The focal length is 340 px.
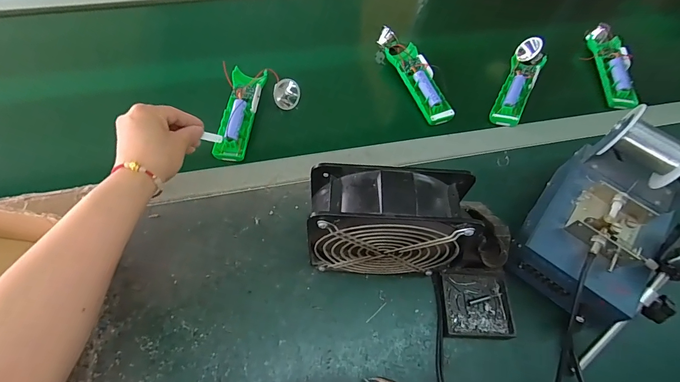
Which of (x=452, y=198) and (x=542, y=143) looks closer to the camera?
(x=452, y=198)

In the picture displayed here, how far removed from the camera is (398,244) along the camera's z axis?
12.55 inches

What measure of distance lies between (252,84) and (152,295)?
0.303 m

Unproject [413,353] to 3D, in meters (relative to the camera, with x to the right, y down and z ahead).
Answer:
(0.077, 0.171, 0.362)

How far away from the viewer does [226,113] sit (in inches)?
18.76

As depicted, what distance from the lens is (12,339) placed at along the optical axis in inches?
8.26

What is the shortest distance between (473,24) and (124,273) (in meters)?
0.728

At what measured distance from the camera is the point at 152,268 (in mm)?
387

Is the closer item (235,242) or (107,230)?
(107,230)

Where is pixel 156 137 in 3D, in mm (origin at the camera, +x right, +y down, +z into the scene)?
(-175, -51, 329)

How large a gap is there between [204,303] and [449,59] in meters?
0.635

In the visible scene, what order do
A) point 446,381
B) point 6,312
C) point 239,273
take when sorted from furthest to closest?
point 239,273 > point 446,381 > point 6,312

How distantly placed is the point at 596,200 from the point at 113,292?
20.40 inches

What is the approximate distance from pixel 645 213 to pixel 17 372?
51.8 centimetres

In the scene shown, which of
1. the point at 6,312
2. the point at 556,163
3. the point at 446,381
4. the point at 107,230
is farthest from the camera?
the point at 556,163

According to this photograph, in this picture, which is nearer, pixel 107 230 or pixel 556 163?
pixel 107 230

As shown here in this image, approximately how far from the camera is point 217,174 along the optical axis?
44.7 centimetres

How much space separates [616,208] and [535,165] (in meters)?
0.121

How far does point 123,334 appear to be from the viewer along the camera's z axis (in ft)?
1.158

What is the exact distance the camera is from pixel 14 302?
0.218 m

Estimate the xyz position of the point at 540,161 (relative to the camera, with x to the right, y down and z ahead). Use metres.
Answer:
(0.262, -0.039, 0.450)

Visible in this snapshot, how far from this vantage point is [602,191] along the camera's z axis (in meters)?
0.356

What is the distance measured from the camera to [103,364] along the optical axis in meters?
0.336
